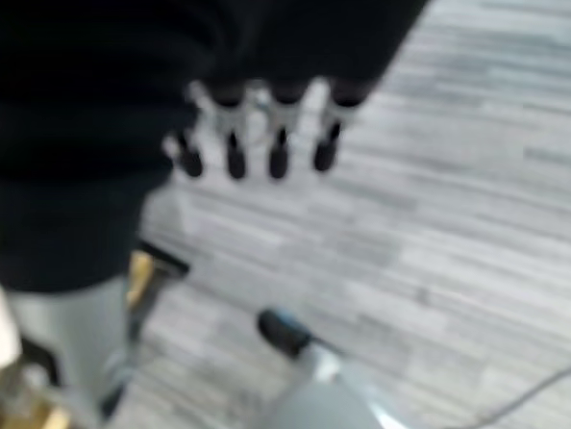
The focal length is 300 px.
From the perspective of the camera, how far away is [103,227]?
97 mm

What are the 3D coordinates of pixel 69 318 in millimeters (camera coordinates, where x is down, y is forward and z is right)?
(45, 123, -94)

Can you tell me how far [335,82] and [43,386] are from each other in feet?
0.710

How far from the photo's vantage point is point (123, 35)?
6.8cm

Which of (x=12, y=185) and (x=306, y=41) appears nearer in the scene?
(x=12, y=185)

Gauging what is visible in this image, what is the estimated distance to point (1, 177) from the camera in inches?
2.91

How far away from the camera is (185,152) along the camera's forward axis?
182 mm

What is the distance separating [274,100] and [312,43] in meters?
0.064

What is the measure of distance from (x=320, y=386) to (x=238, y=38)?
0.549 feet

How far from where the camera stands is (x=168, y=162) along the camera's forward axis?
96 mm

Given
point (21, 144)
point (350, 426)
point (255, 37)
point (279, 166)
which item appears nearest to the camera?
point (21, 144)

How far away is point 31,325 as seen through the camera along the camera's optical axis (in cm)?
12.0

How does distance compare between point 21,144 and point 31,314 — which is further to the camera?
point 31,314

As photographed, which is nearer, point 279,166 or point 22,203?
point 22,203

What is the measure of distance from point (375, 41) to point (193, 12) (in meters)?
0.071

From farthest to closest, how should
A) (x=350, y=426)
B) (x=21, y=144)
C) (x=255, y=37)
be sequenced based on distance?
(x=350, y=426) → (x=255, y=37) → (x=21, y=144)

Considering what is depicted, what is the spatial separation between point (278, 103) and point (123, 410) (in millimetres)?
555

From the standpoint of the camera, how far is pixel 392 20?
110mm

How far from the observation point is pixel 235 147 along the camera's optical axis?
19.4cm

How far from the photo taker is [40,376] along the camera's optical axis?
5.68 inches

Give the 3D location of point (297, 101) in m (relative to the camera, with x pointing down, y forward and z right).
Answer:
(-0.063, 0.174, 0.006)

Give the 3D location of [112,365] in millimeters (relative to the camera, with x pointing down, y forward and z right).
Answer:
(86, 160, -98)
